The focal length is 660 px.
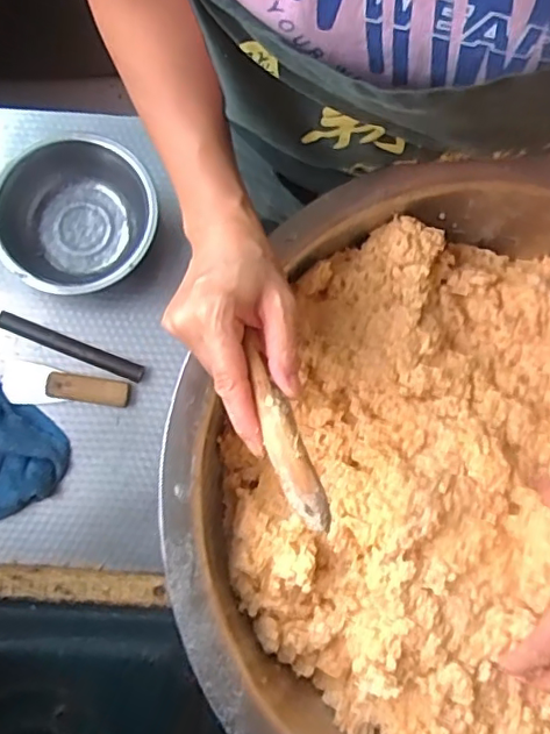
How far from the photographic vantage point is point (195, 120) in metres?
0.403

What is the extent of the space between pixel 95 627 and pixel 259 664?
0.982 ft

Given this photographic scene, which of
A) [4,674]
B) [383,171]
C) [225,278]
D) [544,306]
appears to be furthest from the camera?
[4,674]

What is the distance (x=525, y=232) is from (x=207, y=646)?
39.5 cm

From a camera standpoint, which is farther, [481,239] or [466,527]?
[481,239]

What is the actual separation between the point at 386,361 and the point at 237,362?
15.4cm

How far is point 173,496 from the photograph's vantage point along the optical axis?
1.411ft

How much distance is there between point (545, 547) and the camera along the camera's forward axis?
46.2cm

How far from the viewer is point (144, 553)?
2.481 ft

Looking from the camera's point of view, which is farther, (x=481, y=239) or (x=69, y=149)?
(x=69, y=149)

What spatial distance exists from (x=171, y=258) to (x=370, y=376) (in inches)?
14.52

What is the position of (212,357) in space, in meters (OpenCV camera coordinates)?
(-0.038, -0.007, 0.382)

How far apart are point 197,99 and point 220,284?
126 millimetres

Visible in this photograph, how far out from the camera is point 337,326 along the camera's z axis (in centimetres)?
50.1

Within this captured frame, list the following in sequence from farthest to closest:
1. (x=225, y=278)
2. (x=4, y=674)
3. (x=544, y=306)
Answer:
(x=4, y=674)
(x=544, y=306)
(x=225, y=278)

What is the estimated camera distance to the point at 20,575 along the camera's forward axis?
0.723 meters

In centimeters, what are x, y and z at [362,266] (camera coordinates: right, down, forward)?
(6.5, -7.9, 50.4)

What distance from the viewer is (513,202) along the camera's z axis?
1.649 ft

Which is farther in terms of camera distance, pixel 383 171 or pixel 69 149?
pixel 69 149

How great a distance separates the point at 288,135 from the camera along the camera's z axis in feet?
1.353

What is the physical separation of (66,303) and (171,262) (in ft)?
0.441

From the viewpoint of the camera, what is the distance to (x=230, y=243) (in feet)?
1.305

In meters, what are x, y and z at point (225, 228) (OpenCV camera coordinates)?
(-0.032, -0.089, 0.405)
